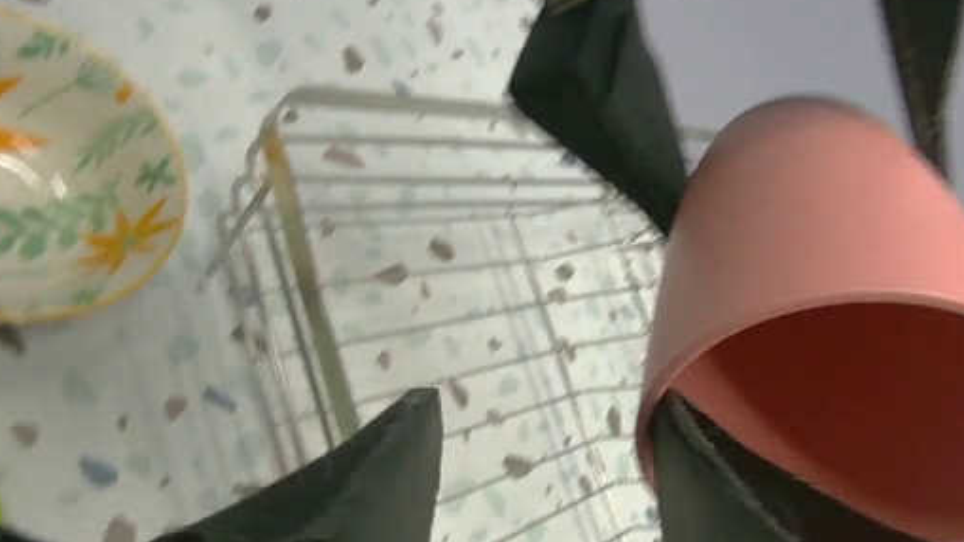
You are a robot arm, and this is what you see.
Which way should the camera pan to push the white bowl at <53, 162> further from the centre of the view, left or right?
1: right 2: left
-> 1
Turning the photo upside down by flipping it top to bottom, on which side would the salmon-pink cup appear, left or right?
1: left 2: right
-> 2
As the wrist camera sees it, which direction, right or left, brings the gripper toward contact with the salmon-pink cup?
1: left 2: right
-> 2
